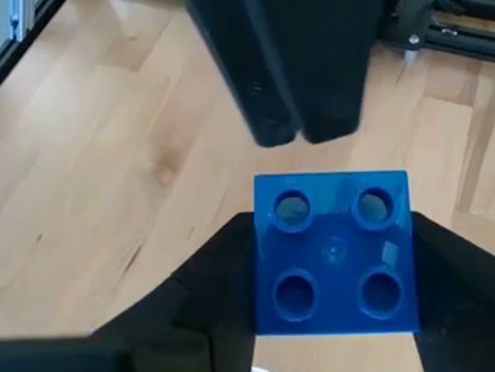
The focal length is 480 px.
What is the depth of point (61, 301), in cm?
37.9
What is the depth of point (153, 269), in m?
0.385
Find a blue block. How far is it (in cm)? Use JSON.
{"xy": [333, 217], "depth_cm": 9.6}
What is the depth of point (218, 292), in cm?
7.1
